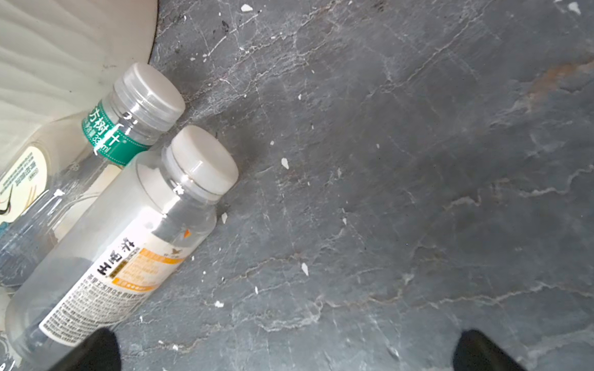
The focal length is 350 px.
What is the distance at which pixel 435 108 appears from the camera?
176mm

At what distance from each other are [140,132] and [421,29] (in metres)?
0.169

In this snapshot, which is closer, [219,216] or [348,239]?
[348,239]

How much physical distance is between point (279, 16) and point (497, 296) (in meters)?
0.186

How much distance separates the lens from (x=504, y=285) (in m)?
0.160

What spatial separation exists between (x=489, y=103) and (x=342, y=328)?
128 mm

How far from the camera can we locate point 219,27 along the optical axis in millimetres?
230

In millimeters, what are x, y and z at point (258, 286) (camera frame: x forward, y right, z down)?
(205, -23, 53)

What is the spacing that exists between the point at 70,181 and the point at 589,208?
25.9cm

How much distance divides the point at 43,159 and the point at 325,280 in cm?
17.3

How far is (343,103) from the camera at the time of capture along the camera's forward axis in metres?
0.193

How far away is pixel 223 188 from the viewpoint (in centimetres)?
18.3

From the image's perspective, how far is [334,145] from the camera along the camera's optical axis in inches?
7.62

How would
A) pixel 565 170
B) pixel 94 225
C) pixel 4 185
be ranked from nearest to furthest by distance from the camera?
1. pixel 565 170
2. pixel 94 225
3. pixel 4 185

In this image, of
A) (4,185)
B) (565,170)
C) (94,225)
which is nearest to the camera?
(565,170)

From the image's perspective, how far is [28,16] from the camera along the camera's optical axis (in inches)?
6.74

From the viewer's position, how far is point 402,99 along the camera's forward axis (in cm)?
18.2

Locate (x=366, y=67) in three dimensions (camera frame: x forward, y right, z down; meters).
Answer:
(0.190, 0.039, -0.063)

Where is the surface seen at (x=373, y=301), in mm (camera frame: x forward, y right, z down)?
(181, 38, 53)

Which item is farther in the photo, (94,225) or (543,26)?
(94,225)

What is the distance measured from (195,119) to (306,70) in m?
0.083

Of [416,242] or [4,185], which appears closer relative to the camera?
[416,242]

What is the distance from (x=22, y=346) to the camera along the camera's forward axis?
0.637 ft
